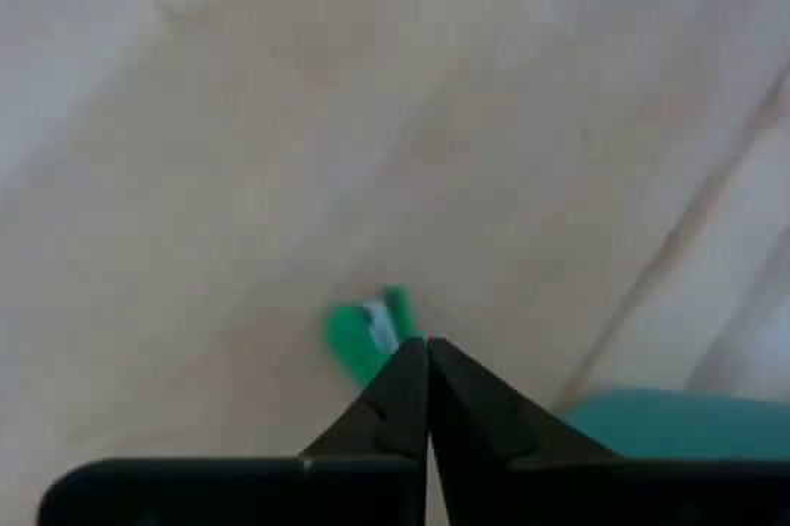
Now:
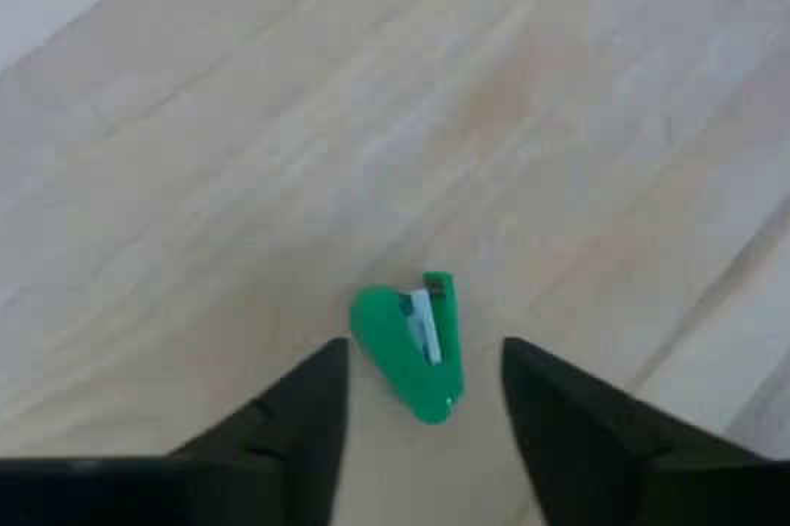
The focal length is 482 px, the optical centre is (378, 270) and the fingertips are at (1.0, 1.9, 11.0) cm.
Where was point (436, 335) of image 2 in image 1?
[396, 338]
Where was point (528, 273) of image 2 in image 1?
[474, 273]
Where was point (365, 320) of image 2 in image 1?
[338, 335]
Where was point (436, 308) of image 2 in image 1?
[394, 317]
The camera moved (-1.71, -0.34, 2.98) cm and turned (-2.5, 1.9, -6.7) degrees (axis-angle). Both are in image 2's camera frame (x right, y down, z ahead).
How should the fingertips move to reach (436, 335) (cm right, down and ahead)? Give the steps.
In image 1: (396, 338)
Lens distortion: small
Corrected for the turn = (396, 338) rotated by (2.5, -1.9, 6.7) degrees = (373, 317)
Shift in x = 373 - 436 = -63 px
Pixels from centre = 373 - 378 = -5 px
Depth = (focal length × move right - pixels from centre × move ahead) / shift = (482 × (-1.71) - (-5) × 2.98) / (-63) = (-824.22 - (-14.9)) / (-63) = -809.32 / (-63) = 12.8 cm
Right of the camera = (x - centre x) × depth / focal length = (436 - 378) × 12.8 / 482 = 1.5 cm
Down from the camera = (y - centre y) × depth / focal length = (335 - 270) × 12.8 / 482 = 1.7 cm
From the fingertips = (right, down, depth) - fingertips = (1.5, 1.7, 12.8) - (1.0, 1.9, 11.0) = (0.5, -0.2, 1.8) cm
Would closing now pinch that exact spot? no
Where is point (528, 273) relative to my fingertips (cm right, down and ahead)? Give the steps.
In image 1: (474, 273)
Lens distortion: small
Corrected for the turn = (474, 273) rotated by (2.5, -1.9, 6.7) degrees = (458, 262)
Shift in x = 458 - 528 = -70 px
Pixels from centre = 458 - 378 = 80 px
Depth = (focal length × move right - pixels from centre × move ahead) / shift = (482 × (-1.71) - 80 × 2.98) / (-70) = (-824.22 - 238.4) / (-70) = -1062.62 / (-70) = 15.2 cm
Right of the camera = (x - centre x) × depth / focal length = (528 - 378) × 15.2 / 482 = 4.7 cm
Down from the camera = (y - centre y) × depth / focal length = (273 - 270) × 15.2 / 482 = 0.1 cm
From the fingertips = (right, down, depth) - fingertips = (4.7, 0.1, 15.2) - (1.0, 1.9, 11.0) = (3.7, -1.8, 4.2) cm
Would closing now pinch that exact spot? no
